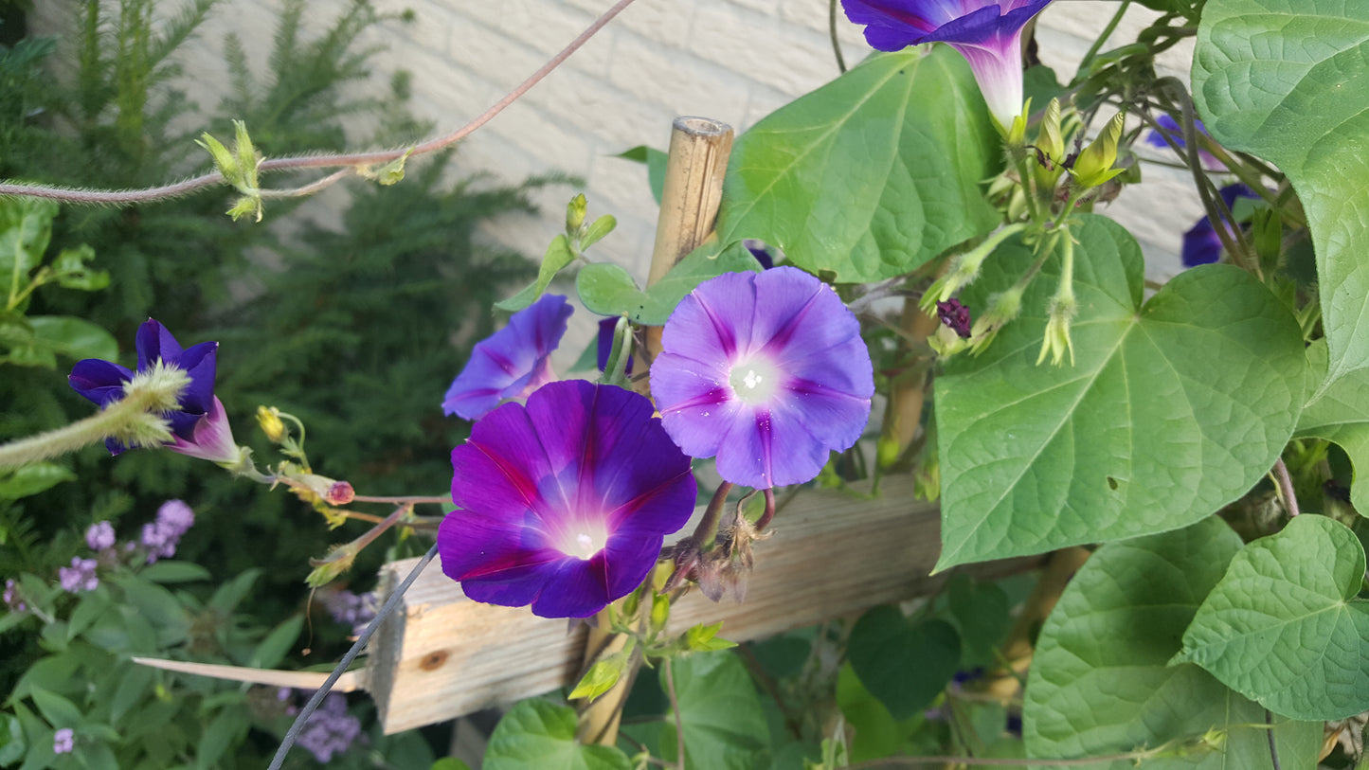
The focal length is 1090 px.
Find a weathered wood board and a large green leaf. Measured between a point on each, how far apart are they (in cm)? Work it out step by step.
Weathered wood board: at (548, 652), depth ≈ 38.2 cm
Large green leaf: at (1114, 405), depth ≈ 31.7 cm
Offset across the image ≈ 19.4 cm
Depth offset = 38.2 - 31.7 = 6.5 cm
Distance = √(offset across the image² + depth offset²) = √(19.4² + 6.5²) = 20.5 cm
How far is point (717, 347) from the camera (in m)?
0.301
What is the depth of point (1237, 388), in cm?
30.9
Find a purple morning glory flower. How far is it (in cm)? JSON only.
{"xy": [565, 501], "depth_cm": 31.5}
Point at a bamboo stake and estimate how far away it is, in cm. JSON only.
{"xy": [675, 243], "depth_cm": 33.2}
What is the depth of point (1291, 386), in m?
0.304
